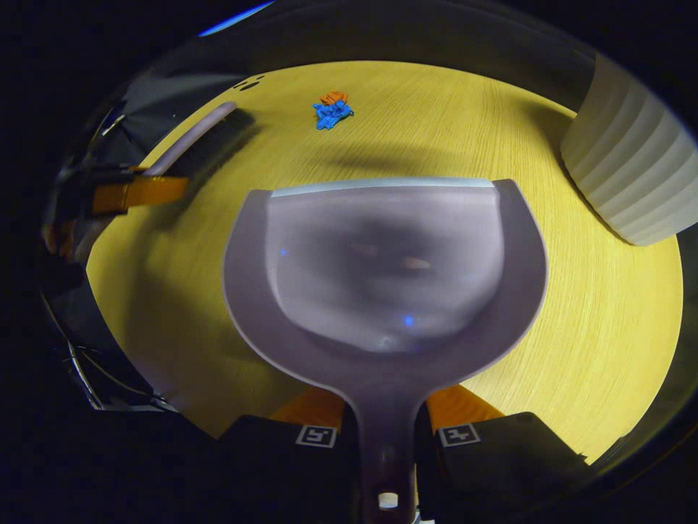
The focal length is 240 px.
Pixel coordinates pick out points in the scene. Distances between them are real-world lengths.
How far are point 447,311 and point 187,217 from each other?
0.906 feet

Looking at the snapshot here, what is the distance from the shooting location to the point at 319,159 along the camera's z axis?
204 millimetres

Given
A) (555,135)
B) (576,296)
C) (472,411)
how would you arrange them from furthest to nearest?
(555,135), (576,296), (472,411)

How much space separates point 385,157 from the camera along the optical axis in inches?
7.53

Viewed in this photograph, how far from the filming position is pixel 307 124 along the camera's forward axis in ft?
0.758

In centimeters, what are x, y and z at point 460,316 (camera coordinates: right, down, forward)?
(6.9, 3.9, 13.0)

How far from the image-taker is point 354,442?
0.063 meters

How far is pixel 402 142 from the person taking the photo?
0.195 metres

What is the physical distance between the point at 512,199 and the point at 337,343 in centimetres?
16.2

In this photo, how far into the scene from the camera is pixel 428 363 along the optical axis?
0.374ft

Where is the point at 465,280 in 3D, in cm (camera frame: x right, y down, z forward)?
(7.4, 1.3, 13.5)

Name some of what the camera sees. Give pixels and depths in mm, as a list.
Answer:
- dustpan [382,269]: 149 mm

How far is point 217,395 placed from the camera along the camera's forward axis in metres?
0.149

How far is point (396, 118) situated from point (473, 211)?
16.2 centimetres

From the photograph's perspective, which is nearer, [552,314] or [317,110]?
[552,314]

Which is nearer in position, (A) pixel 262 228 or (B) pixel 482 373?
(B) pixel 482 373

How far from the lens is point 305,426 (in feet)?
0.218

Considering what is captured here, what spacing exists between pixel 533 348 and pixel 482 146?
0.703 feet
